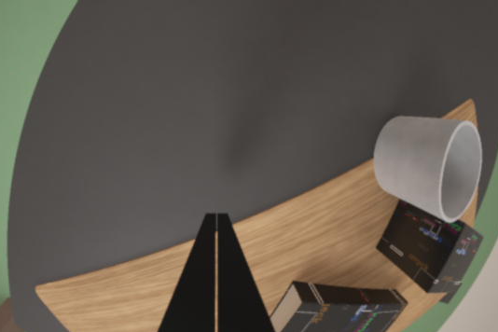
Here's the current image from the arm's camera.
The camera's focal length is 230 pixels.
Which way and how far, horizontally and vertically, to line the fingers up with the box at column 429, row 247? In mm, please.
I'd say 185mm to the right and 30mm down.
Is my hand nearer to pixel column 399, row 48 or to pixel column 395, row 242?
Pixel column 395, row 242 is nearer.
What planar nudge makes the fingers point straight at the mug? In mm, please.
147mm to the right and 46mm up should do it.
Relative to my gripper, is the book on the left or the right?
The book? right.
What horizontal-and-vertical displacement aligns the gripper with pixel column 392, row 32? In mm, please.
Shift it 177mm to the right and 166mm up.
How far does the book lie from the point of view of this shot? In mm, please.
Estimated at 176mm.
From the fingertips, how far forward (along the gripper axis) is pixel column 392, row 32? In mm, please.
It's 46mm.
